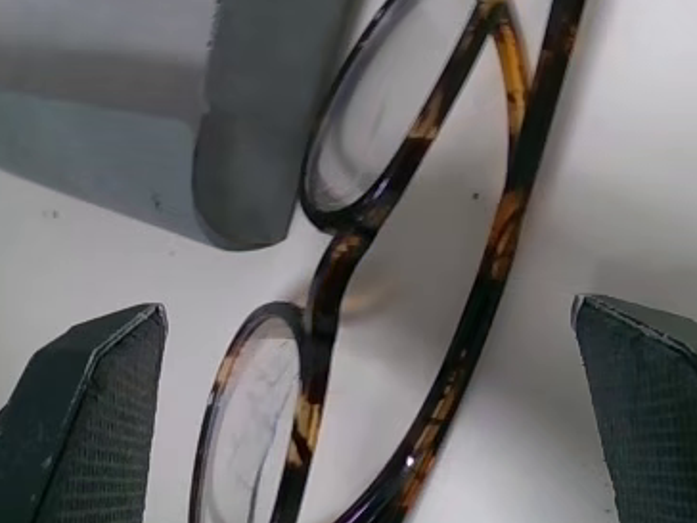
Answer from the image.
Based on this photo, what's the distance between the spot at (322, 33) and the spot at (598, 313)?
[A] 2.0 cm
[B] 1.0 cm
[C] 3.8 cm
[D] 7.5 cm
[D] 7.5 cm

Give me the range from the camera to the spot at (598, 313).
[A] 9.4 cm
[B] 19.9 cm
[A] 9.4 cm

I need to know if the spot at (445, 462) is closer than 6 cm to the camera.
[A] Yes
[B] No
[B] No

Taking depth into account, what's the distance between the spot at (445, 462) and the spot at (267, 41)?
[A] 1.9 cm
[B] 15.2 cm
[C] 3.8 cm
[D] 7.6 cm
[D] 7.6 cm

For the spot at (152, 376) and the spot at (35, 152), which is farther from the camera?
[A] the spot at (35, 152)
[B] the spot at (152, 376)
[A] the spot at (35, 152)

